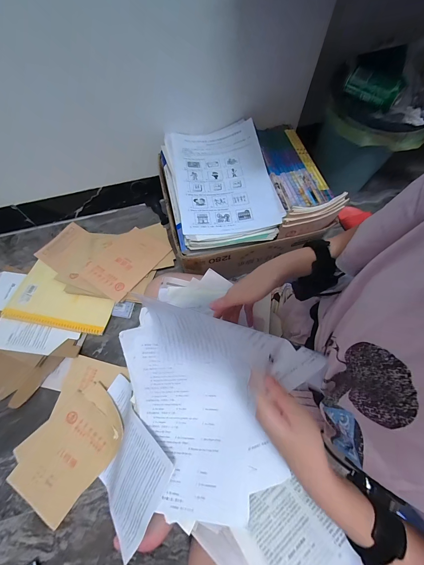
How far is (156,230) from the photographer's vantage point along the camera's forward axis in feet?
2.408

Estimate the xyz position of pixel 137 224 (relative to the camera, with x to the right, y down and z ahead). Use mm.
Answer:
(-230, -181, 761)

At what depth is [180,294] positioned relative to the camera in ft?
1.571

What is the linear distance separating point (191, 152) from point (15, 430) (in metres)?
0.744

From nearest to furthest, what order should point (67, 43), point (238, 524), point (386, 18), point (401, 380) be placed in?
point (401, 380) < point (238, 524) < point (386, 18) < point (67, 43)

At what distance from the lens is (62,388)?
1.870ft

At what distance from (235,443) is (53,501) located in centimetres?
41.6

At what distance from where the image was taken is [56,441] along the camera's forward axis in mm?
537

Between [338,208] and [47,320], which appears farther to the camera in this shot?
[47,320]

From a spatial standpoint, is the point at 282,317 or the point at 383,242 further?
the point at 282,317

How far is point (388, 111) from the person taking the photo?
1.739 ft

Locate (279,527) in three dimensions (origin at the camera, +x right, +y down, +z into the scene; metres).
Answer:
(0.095, 0.344, 0.349)

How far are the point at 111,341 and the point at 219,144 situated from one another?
562 mm

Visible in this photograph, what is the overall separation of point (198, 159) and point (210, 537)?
70.8 cm

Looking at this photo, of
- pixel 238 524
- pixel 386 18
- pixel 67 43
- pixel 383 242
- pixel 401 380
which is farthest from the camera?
pixel 67 43

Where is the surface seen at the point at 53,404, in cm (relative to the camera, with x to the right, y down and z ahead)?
(-36.5, 27.9, 57.0)

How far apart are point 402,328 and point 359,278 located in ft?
0.271

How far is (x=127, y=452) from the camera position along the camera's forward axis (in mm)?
471

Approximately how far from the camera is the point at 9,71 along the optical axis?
65.8 cm

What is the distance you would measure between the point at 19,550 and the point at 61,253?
636mm

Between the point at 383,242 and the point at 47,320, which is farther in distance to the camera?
the point at 47,320

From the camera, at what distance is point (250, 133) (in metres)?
0.581

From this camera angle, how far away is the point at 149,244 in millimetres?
704
